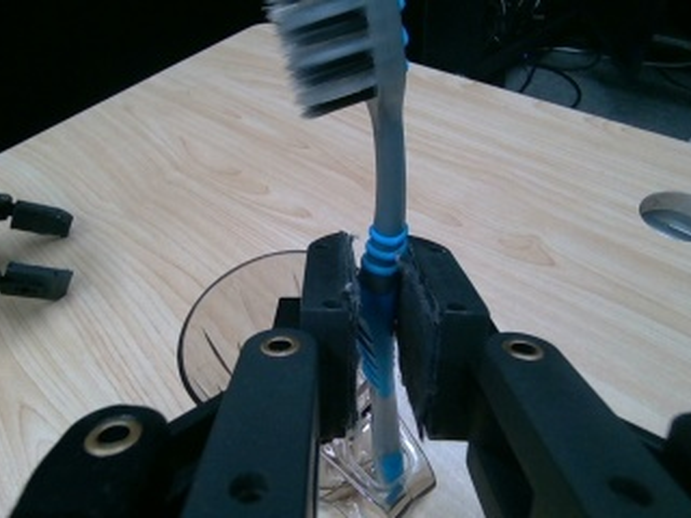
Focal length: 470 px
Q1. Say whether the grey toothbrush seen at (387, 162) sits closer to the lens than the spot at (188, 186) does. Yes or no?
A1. Yes

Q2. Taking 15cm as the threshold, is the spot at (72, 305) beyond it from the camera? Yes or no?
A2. Yes

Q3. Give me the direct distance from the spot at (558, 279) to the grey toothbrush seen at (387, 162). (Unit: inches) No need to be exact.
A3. 10in or so.

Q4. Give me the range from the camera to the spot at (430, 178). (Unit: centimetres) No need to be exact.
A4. 37cm, roughly.

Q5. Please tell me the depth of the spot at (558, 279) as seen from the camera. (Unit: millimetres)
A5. It's 294mm away.

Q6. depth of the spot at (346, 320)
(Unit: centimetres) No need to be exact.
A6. About 8cm.

